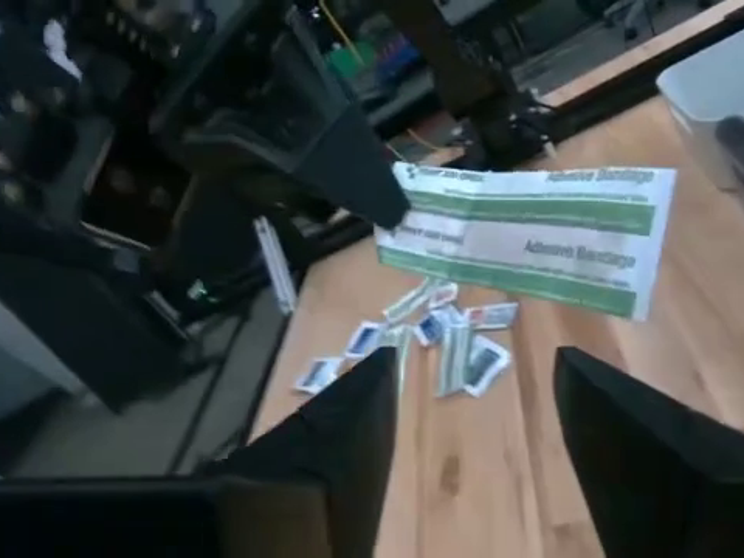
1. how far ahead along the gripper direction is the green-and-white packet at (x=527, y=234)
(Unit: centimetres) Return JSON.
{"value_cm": 3.4}
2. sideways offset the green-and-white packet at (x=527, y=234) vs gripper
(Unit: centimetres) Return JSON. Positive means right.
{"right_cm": 1.4}
